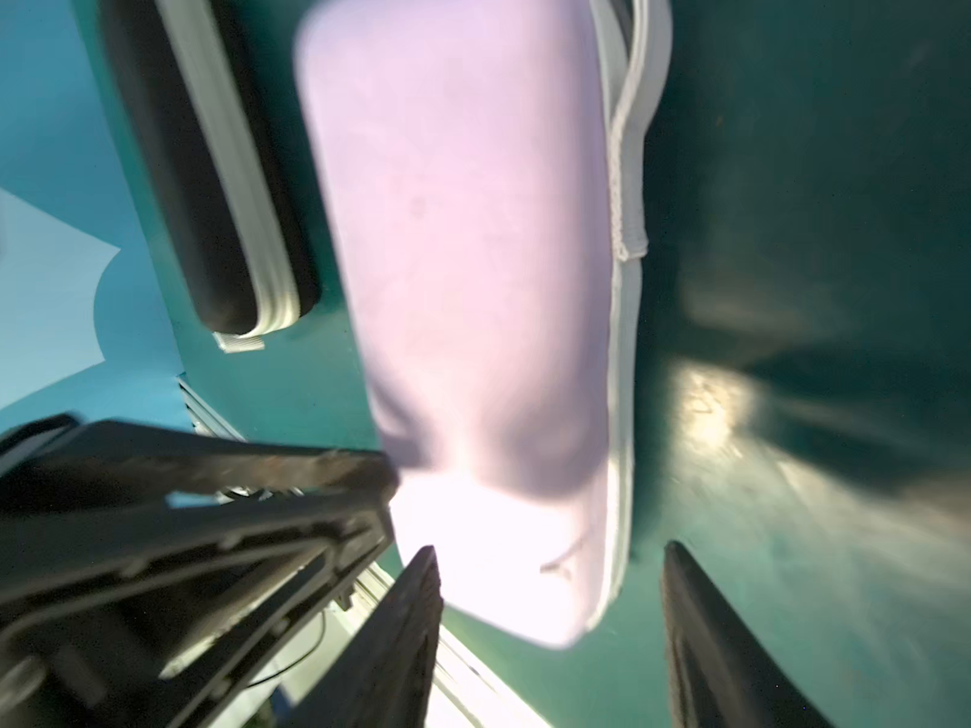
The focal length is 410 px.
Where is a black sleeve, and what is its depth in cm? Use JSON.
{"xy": [211, 189], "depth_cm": 20.3}
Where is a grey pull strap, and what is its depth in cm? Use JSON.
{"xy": [630, 159], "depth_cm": 9.7}
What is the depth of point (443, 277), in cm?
10.1
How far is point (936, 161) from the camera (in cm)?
7.8
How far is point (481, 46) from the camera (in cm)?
8.0
